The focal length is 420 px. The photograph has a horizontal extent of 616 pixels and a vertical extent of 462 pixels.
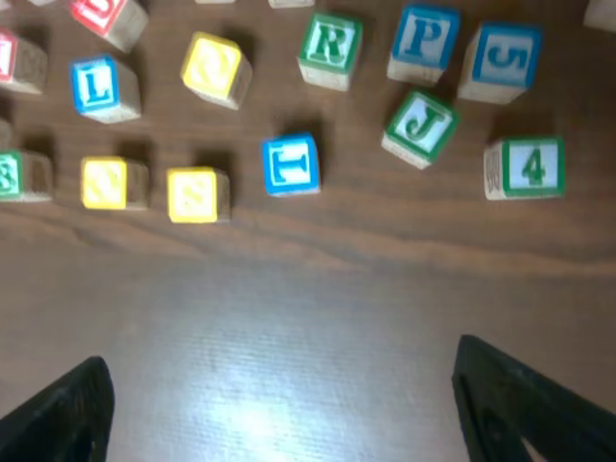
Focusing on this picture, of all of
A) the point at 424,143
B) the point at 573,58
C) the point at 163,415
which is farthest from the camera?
the point at 163,415

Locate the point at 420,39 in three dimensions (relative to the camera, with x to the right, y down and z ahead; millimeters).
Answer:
(60, -104, 231)

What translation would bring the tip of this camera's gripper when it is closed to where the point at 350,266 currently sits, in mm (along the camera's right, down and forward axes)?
(36, -12, 174)

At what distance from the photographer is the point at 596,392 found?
257mm

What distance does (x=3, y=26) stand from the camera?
0.945 feet

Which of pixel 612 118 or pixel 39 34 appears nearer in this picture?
pixel 612 118

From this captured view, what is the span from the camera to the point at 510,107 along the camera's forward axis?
0.257 metres

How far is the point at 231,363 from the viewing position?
0.913 ft

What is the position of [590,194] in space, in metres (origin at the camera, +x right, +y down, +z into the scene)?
(0.162, -0.021, 0.254)

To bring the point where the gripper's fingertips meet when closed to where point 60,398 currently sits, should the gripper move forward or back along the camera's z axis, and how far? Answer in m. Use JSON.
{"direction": "back", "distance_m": 0.022}

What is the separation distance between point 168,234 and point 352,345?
0.143 metres

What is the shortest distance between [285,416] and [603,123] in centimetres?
26.1

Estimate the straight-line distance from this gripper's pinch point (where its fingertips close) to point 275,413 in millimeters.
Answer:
202

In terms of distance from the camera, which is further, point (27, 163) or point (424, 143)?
point (27, 163)

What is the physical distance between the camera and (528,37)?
22.6 cm

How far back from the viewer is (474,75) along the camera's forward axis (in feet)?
0.751

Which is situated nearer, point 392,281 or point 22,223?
point 392,281

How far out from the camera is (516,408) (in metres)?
0.076

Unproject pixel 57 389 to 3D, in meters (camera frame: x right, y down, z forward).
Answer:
(-0.047, 0.030, 0.073)

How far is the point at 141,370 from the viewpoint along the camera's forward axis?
285 millimetres

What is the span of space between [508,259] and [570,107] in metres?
0.095

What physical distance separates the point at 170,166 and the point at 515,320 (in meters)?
0.240

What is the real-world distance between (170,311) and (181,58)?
0.174 m

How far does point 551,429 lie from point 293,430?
0.236 meters

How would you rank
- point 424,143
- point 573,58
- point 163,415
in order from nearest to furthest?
point 424,143
point 573,58
point 163,415

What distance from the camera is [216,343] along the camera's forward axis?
0.915ft

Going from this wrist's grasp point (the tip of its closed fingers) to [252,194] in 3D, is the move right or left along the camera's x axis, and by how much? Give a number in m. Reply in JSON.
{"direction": "left", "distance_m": 0.028}
